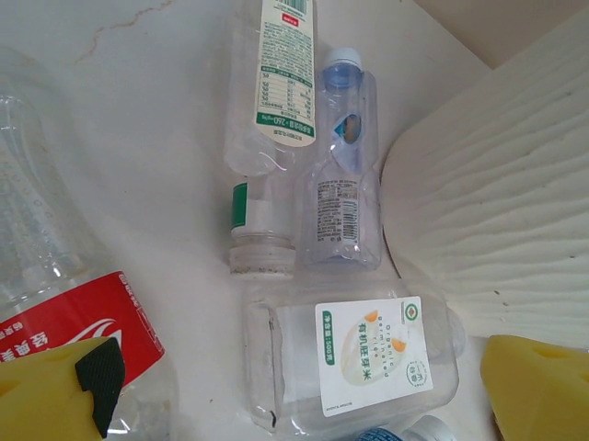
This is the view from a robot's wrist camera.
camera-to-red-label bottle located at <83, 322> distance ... 14.1 cm
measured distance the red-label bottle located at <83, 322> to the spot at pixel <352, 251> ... 14.9 cm
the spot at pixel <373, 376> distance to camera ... 21.1 cm
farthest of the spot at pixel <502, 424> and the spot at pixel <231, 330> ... the spot at pixel <231, 330>
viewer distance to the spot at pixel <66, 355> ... 8.1 cm
